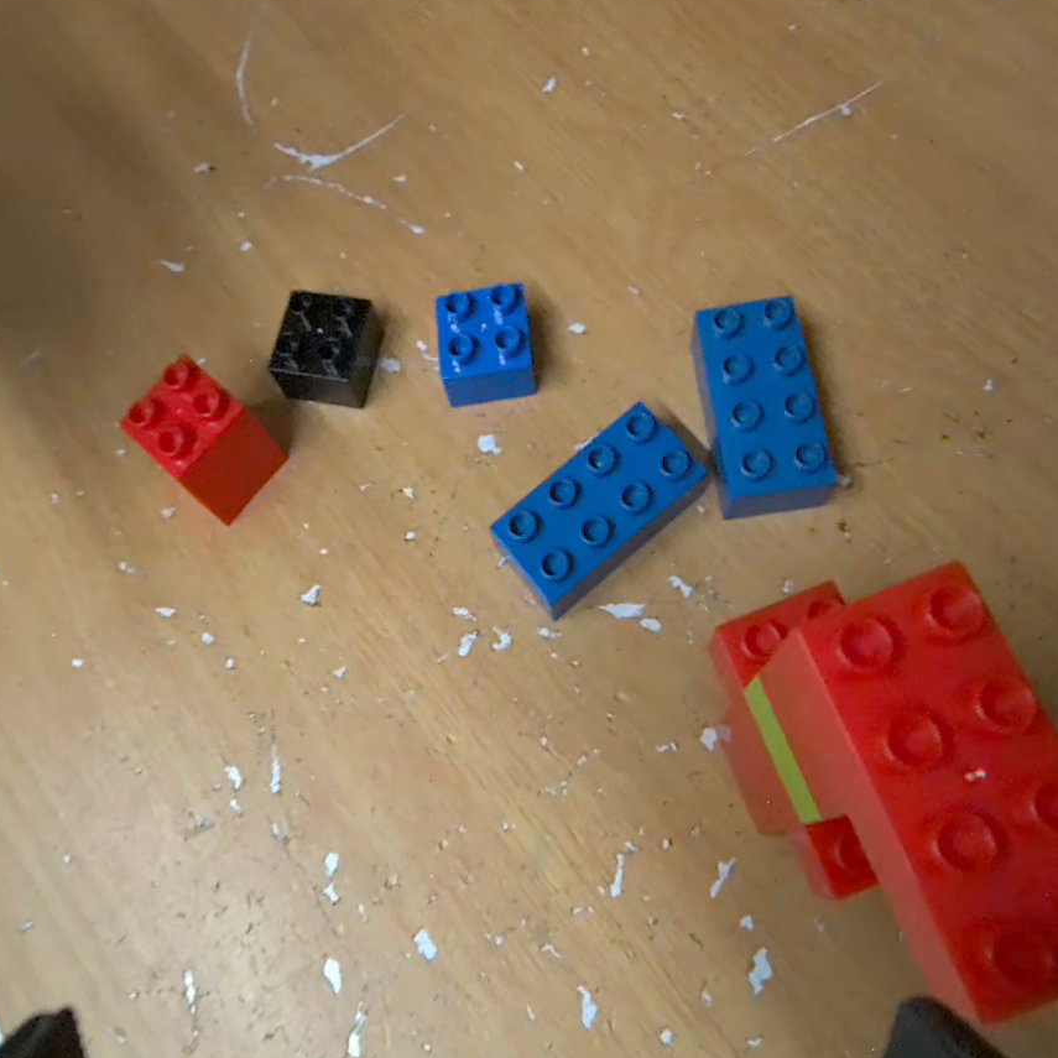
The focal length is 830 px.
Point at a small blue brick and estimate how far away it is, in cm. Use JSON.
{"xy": [609, 500], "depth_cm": 25.7}
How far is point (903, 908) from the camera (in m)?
0.140
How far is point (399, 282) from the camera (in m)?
0.317
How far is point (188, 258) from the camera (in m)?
0.338
